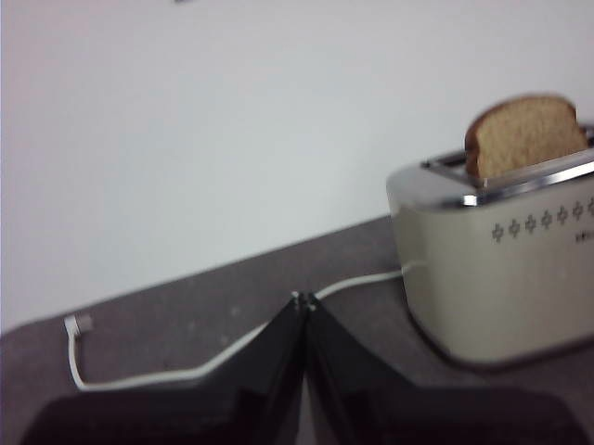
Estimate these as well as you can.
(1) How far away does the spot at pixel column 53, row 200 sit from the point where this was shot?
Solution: About 70.2 centimetres.
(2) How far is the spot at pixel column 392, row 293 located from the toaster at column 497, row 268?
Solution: Around 23.0 centimetres.
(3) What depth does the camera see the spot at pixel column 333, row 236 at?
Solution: Around 79.0 centimetres.
